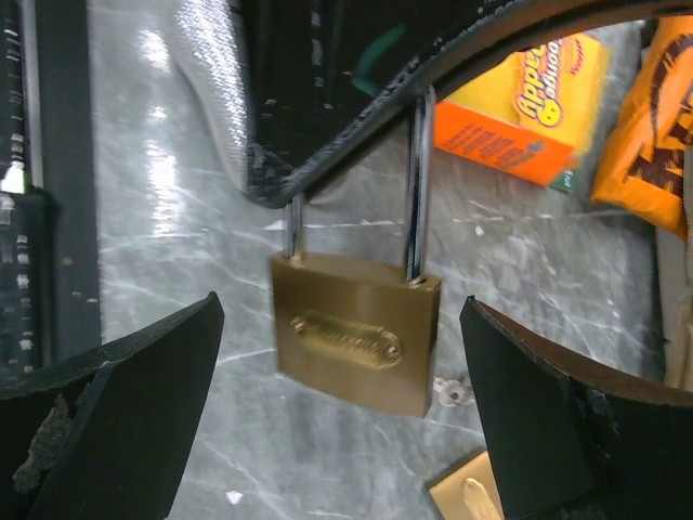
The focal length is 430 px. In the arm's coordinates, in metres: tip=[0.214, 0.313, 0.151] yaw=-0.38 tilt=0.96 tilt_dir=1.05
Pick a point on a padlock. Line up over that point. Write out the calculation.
Padlock: at (354, 319)
Where the gripper would land: (339, 310)
Offset right in the picture ≈ 0.001 m
Offset up in the picture ≈ -0.002 m
Picture right, in the arm's axes = (cos(yaw), sin(yaw)) = (cos(-0.38), sin(-0.38)) = (0.929, -0.371)
Picture up, in the arm's axes = (-sin(yaw), cos(yaw)) = (0.371, 0.929)
Move = offset right × picture right + offset up × picture up = 0.001 × (0.929, -0.371) + (-0.002) × (0.371, 0.929) = (0.000, -0.002) m
Target = tip + move = (0.214, 0.313) + (0.000, -0.002) = (0.214, 0.311) m
Distance to move = √(0.000² + (-0.002)²) = 0.002 m
Lined up already (within 0.02 m)? 0.002 < 0.02, so yes
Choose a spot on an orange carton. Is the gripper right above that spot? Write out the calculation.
Orange carton: at (521, 119)
Where the gripper would land: (339, 310)
Offset right in the picture ≈ 0.116 m
Offset up in the picture ≈ 0.104 m
Picture right, in the arm's axes = (cos(yaw), sin(yaw)) = (cos(-0.38), sin(-0.38)) = (0.929, -0.371)
Picture up, in the arm's axes = (-sin(yaw), cos(yaw)) = (0.371, 0.929)
Move = offset right × picture right + offset up × picture up = 0.116 × (0.929, -0.371) + 0.104 × (0.371, 0.929) = (0.146, 0.054) m
Target = tip + move = (0.214, 0.313) + (0.146, 0.054) = (0.360, 0.367) m
Distance to move = √(0.146² + 0.054²) = 0.156 m
Lined up (within 0.02 m)? 0.156 ≥ 0.02, so no
